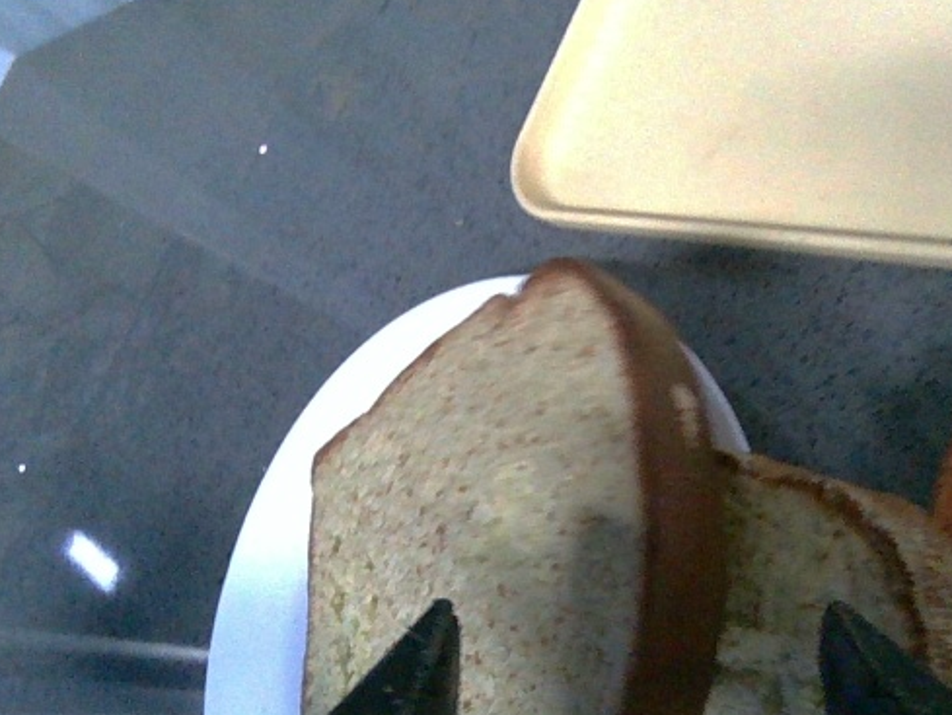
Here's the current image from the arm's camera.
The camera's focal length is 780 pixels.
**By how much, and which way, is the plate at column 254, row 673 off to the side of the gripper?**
It's 11.9 cm left.

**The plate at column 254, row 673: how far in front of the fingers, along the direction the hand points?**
Roughly 11.7 cm ahead of the tips.

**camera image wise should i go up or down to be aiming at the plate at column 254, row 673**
Down from the camera's view.

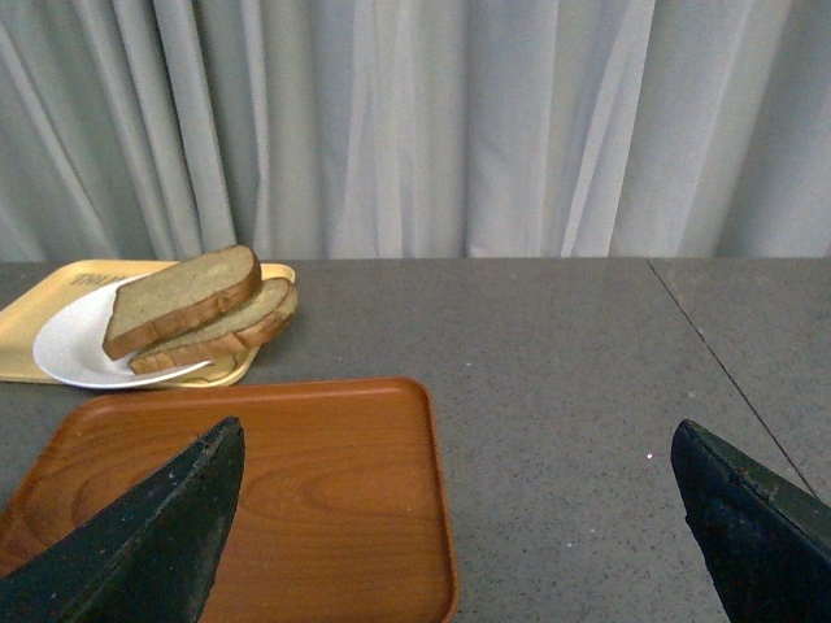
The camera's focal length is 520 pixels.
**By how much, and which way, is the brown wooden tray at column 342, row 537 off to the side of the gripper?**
It's 5.8 cm left.

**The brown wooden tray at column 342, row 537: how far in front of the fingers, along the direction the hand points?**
Roughly 14.8 cm ahead of the tips.

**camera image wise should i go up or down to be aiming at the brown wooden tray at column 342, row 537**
Down from the camera's view.

